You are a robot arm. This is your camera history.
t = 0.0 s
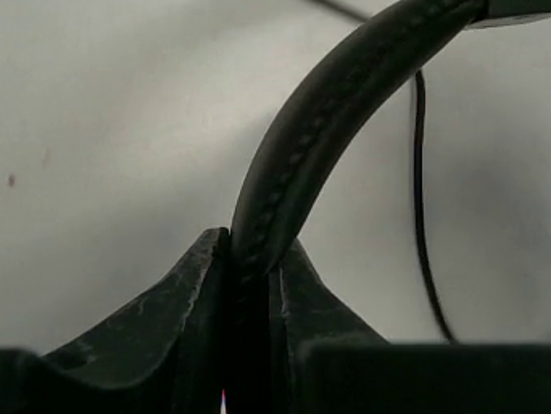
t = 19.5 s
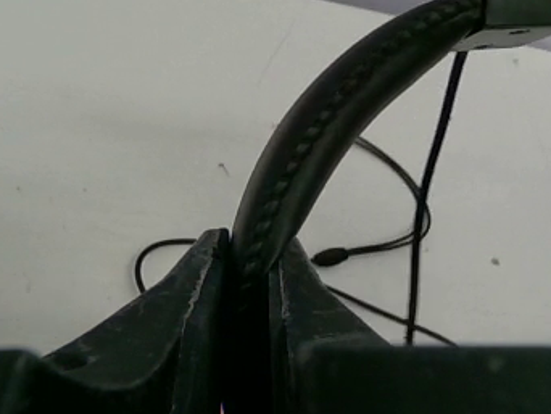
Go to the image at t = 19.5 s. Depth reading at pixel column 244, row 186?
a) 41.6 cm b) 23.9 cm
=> a) 41.6 cm
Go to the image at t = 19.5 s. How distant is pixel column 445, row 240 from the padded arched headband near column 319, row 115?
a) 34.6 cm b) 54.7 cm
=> a) 34.6 cm
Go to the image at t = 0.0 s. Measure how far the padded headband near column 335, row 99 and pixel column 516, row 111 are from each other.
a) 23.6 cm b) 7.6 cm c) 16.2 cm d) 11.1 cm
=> c) 16.2 cm
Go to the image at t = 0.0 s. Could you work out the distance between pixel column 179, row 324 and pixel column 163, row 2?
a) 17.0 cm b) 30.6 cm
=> a) 17.0 cm
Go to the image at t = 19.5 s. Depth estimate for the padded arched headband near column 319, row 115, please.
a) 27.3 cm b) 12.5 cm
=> b) 12.5 cm
